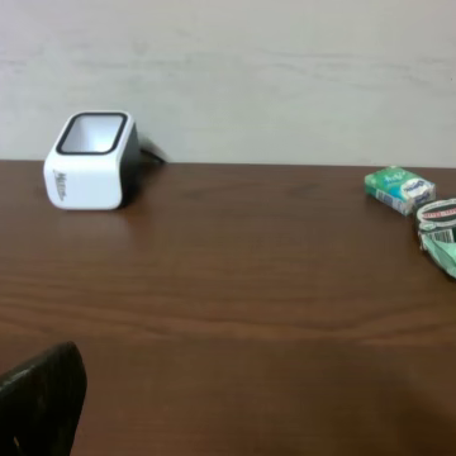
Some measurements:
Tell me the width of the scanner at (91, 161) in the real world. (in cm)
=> 10.6 cm or so.
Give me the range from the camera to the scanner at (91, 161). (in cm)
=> Roughly 45.7 cm from the viewpoint.
